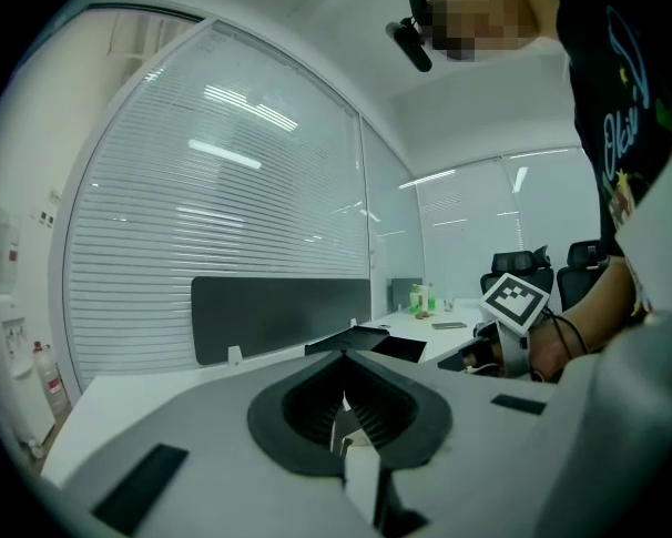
Could you check if point (x=311, y=322) is closer to the camera than 900 millimetres?
Yes.
does point (x=318, y=376) exceed 100 millimetres in distance from the camera
No.
How far is point (x=311, y=322) from point (x=318, y=376)?
563 millimetres.
Estimate how far from the lens point (x=362, y=159) is.
1063 millimetres.
Depth estimate for point (x=329, y=369), please.
91 millimetres.
